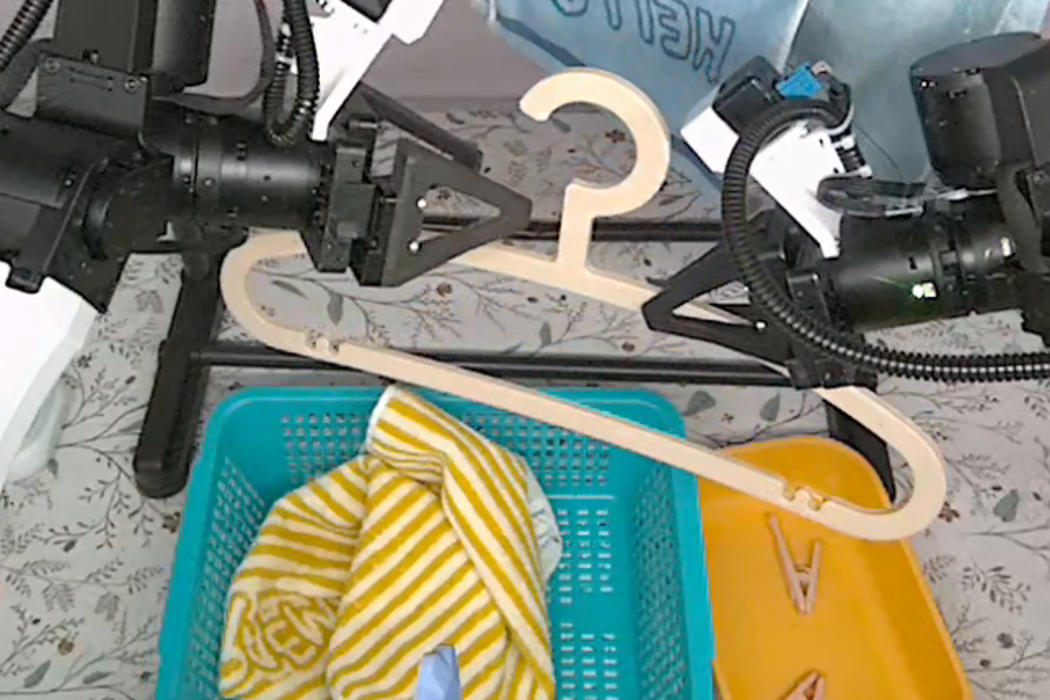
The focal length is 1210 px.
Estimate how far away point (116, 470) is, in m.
0.98
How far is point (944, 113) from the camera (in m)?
0.52
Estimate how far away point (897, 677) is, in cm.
86.8
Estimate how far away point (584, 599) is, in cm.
91.5
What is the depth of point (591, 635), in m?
0.89
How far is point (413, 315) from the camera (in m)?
1.08
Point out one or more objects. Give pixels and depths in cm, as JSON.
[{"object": "peach pink clothespin", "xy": [801, 581], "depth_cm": 90.3}]
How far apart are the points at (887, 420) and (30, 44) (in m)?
0.44
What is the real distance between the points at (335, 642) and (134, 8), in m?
0.51
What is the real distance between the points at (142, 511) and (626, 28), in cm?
53.3
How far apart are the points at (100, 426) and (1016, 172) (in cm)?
77.1
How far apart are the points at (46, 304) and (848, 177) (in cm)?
34.9
